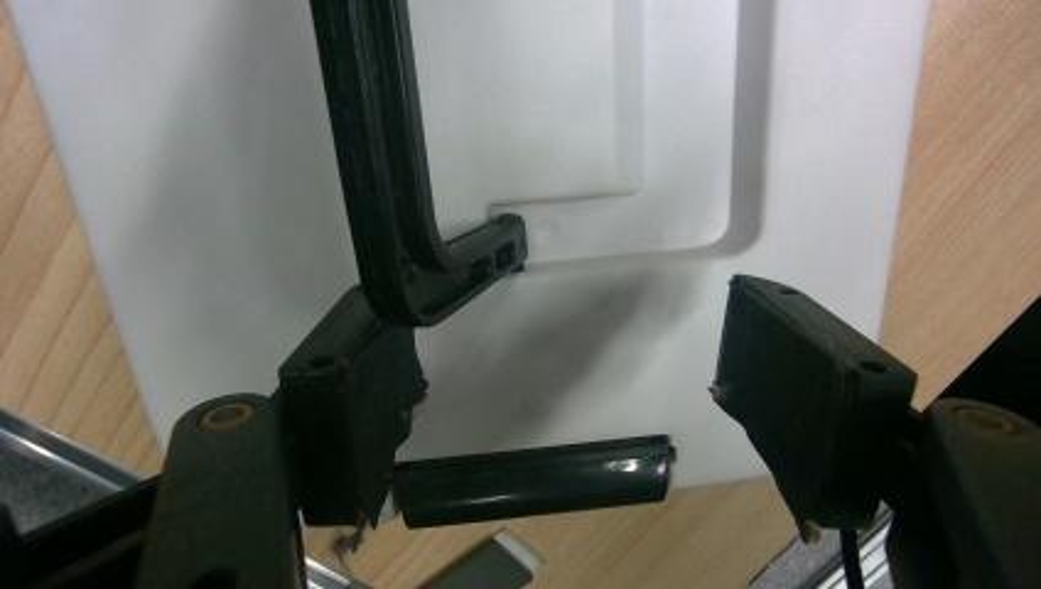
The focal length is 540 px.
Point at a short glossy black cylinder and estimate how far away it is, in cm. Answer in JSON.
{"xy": [534, 479], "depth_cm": 13.3}
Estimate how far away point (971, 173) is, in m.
0.144
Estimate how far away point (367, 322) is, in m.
0.080
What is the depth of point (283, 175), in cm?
11.1
